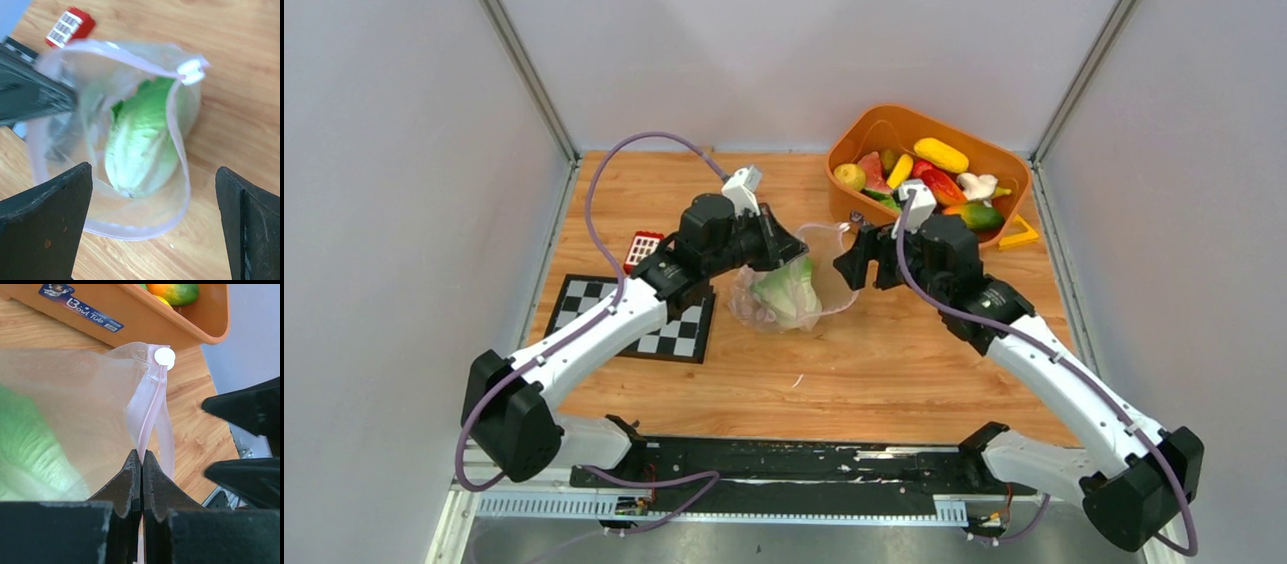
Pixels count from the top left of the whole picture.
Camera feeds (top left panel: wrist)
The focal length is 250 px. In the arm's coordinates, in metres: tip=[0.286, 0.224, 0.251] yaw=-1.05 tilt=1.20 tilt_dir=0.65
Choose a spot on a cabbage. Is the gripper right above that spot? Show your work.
Cabbage: at (143, 140)
Spot straight below the gripper: (214, 196)
Offset right in the image ≈ -0.056 m
Offset up in the image ≈ 0.055 m
Image right, in the arm's axes = (cos(yaw), sin(yaw)) = (cos(-1.05), sin(-1.05)) = (0.498, -0.867)
Image up, in the arm's axes = (-sin(yaw), cos(yaw)) = (0.867, 0.498)
Move = offset right · image right + offset up · image up = -0.056 · (0.498, -0.867) + 0.055 · (0.867, 0.498) = (0.020, 0.076) m
New position = tip + move = (0.286, 0.224) + (0.020, 0.076) = (0.306, 0.300) m
Length of the move = √(0.020² + 0.076²) = 0.079 m
Lined up (within 0.02 m)? 0.079 ≥ 0.02, so no
